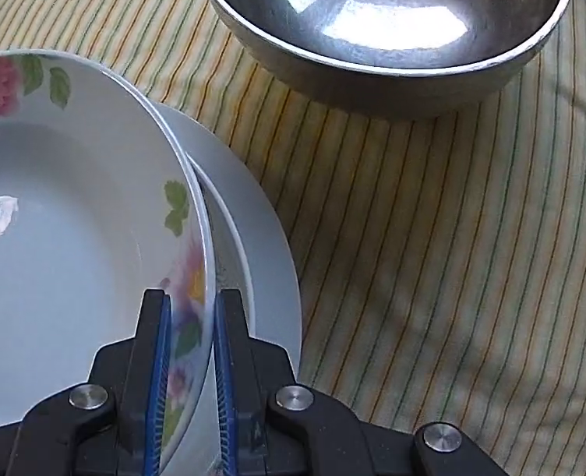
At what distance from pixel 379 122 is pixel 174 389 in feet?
0.460

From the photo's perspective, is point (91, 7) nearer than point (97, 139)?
No

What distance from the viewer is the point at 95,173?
15.0 cm

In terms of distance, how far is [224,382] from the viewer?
0.088 metres

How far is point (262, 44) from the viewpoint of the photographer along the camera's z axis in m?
0.141

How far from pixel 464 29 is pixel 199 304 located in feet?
0.482

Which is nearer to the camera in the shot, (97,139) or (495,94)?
(97,139)

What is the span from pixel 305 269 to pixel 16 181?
119 mm

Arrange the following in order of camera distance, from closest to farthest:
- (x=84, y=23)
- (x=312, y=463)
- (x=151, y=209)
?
(x=312, y=463) → (x=151, y=209) → (x=84, y=23)

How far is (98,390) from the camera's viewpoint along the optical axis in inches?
3.02

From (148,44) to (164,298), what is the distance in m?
0.165

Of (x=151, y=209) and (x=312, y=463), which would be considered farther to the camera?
(x=151, y=209)

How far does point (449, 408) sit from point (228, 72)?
17.7 centimetres

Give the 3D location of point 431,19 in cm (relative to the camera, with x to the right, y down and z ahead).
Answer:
(6.1, -8.6, 17.8)

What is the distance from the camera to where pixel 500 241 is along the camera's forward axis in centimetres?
18.9

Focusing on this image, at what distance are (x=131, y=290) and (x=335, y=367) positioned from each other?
8.8cm

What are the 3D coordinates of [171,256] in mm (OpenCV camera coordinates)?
(-35, 6, 136)

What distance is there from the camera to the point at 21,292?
0.154 metres

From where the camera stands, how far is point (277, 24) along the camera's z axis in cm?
17.8

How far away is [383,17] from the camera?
0.182m

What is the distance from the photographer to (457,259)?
190 millimetres

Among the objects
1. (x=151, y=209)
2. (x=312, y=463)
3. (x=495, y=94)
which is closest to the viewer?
(x=312, y=463)

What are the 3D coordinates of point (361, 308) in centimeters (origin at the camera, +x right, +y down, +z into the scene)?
(2.8, 2.8, 19.0)
